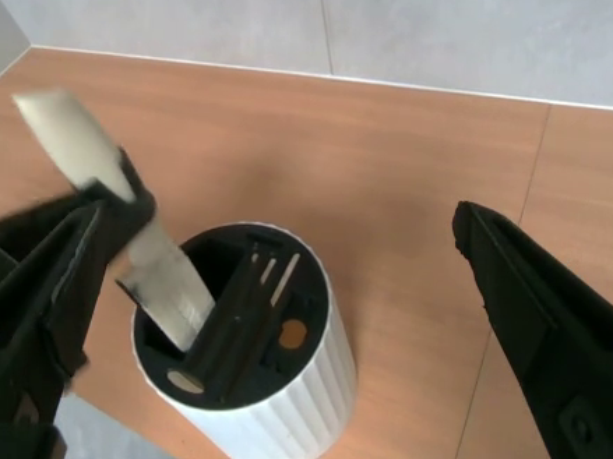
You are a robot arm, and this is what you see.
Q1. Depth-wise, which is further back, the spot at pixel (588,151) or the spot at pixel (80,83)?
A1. The spot at pixel (80,83)

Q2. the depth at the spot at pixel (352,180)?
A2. 0.638 m

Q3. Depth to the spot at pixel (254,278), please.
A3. 0.332 m

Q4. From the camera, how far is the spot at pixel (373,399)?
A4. 0.467 m

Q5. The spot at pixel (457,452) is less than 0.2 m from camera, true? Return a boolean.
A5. False

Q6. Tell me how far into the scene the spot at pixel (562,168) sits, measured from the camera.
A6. 0.589 m

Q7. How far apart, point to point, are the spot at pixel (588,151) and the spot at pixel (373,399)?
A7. 0.402 m

